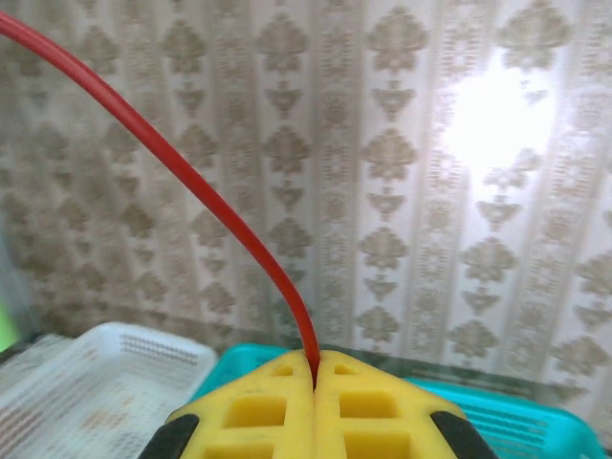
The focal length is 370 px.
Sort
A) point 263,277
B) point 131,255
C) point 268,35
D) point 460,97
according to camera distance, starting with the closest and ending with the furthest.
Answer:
point 460,97 → point 268,35 → point 263,277 → point 131,255

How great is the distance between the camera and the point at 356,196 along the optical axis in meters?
0.518

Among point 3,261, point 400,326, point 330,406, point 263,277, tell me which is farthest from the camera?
point 3,261

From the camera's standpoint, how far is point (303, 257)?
0.582 metres

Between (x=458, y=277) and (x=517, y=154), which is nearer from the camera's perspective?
(x=517, y=154)

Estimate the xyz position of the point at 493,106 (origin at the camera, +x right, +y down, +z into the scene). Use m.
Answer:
(0.213, -0.141, 0.426)

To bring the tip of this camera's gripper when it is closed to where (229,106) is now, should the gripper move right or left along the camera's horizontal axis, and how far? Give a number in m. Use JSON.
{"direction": "left", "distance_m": 0.110}

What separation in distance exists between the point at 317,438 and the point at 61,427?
736mm

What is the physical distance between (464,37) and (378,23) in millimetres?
97

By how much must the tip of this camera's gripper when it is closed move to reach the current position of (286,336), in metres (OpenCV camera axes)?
(-0.041, 0.152, 0.563)

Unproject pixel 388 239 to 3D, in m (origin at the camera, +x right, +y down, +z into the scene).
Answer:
(0.113, 0.015, 0.530)

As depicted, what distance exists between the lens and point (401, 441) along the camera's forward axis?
60mm

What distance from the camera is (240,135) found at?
53.0 cm

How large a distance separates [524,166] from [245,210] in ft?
1.257

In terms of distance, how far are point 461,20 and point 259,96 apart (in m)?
0.256

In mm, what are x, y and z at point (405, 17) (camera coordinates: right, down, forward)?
(109, -237, 416)

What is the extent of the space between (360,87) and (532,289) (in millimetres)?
351

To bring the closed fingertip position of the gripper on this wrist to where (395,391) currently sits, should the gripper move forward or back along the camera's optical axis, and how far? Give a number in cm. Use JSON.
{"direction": "back", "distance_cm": 2.3}

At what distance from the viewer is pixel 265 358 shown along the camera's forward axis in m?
0.620

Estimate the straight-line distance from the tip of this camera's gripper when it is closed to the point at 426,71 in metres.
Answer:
0.425

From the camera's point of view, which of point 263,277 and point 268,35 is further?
point 263,277

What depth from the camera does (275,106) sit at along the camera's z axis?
498 mm

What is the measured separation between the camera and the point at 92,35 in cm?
53.1

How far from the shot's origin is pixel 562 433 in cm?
49.1

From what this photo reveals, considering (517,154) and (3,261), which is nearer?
(517,154)

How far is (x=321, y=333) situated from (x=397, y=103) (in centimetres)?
38.3

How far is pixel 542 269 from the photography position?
485 millimetres
